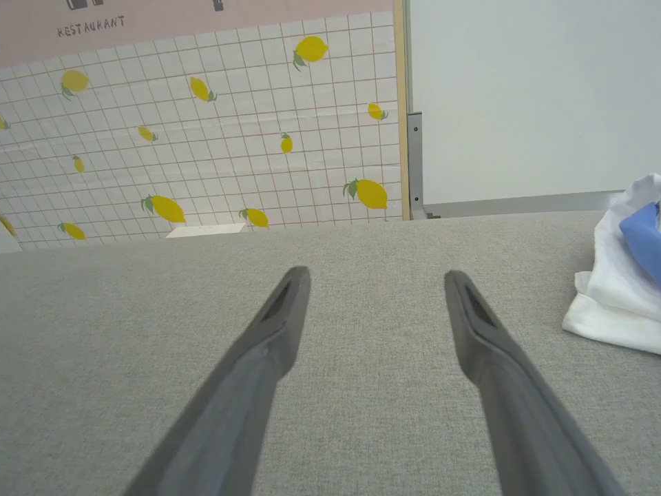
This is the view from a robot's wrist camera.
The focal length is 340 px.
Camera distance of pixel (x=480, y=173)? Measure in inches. 40.0 inches
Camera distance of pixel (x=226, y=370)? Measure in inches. 2.9 inches
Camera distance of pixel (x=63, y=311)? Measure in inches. 13.6 inches
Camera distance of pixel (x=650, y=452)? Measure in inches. 6.0 inches
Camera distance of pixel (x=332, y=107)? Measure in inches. 32.4 inches
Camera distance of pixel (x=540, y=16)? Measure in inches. 31.1 inches
